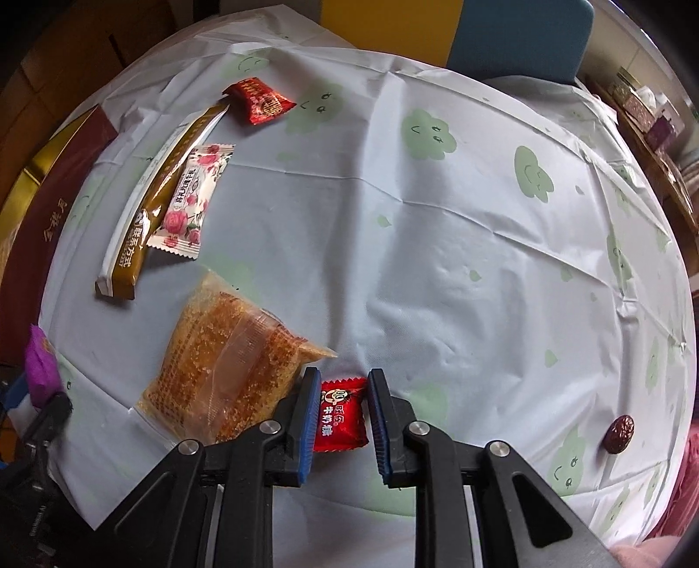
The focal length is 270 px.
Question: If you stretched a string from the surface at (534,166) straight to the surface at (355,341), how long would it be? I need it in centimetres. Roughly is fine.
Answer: About 22 centimetres apart.

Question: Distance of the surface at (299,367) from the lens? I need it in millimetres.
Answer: It's 101 millimetres away.

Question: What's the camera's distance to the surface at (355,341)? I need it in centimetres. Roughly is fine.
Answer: It's 13 centimetres away.

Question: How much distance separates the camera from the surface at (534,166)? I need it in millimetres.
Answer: 167 millimetres from the camera.

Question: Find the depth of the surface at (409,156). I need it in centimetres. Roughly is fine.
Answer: Looks like 16 centimetres.

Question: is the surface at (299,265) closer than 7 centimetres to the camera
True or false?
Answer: false

